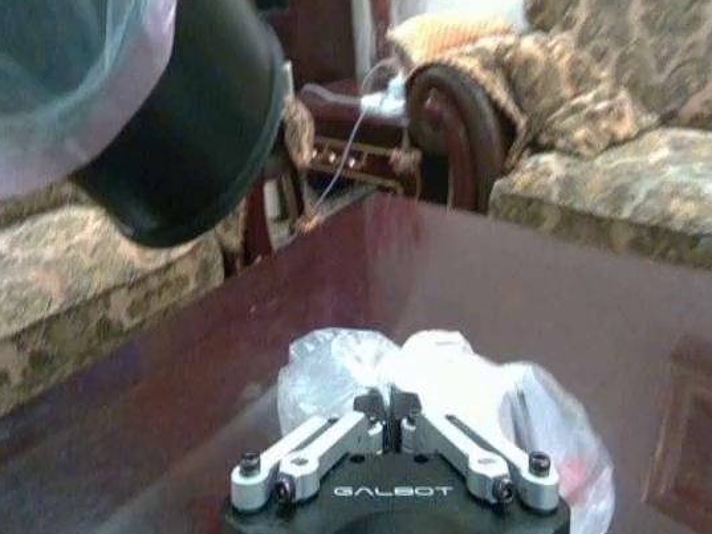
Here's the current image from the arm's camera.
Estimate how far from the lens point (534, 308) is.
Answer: Maybe 0.608 m.
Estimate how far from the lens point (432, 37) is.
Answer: Maybe 1.776 m.
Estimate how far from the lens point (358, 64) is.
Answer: Maybe 2.734 m.
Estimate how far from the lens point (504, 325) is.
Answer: Maybe 0.581 m.
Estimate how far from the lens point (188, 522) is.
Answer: Maybe 0.396 m.
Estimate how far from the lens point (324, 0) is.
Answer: Maybe 2.476 m.
